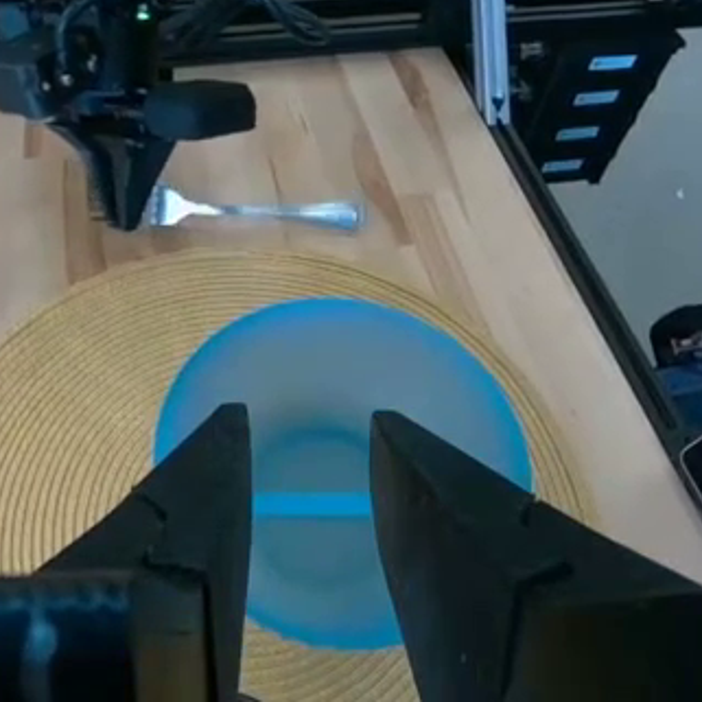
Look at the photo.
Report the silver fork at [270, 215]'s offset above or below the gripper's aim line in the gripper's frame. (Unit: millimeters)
down by 49
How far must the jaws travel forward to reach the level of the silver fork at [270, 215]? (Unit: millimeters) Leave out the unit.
396
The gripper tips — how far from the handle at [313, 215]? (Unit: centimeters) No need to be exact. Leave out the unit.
40
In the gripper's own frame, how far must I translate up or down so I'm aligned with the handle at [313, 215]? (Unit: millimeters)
down by 49
